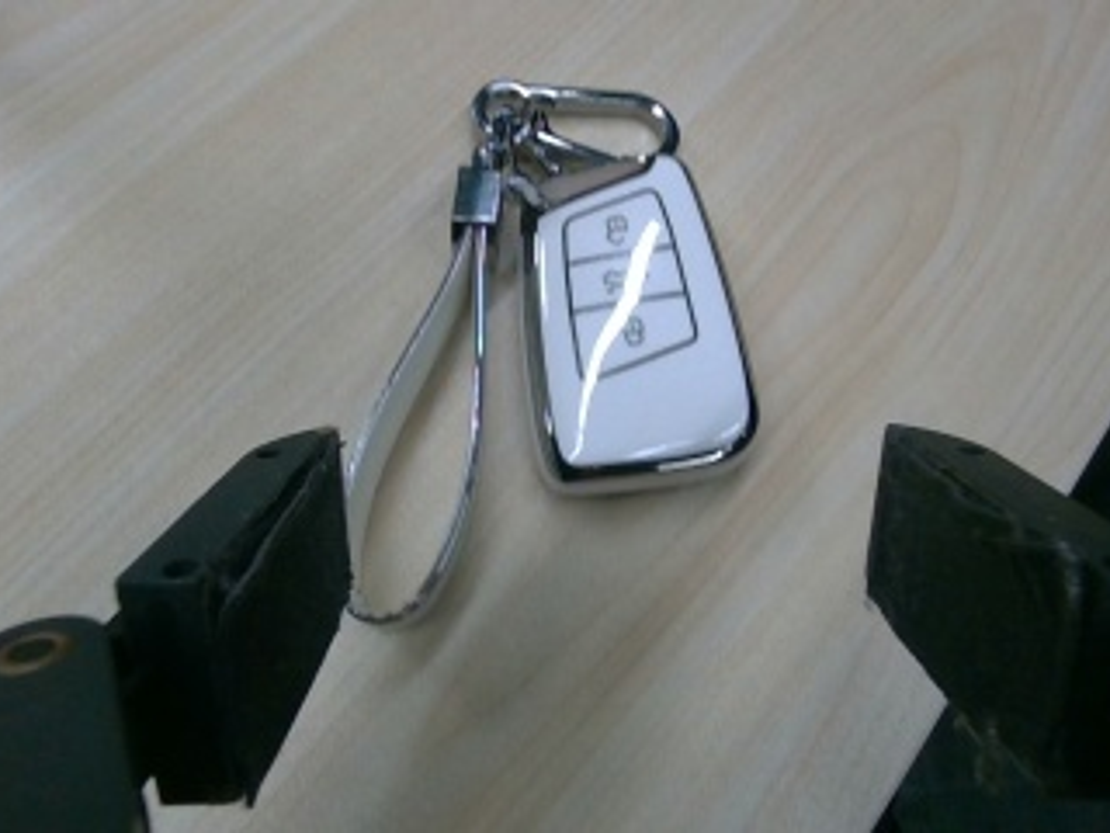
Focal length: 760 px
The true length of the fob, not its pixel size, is 6 cm.
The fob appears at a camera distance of 14 cm.
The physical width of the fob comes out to 4 cm.
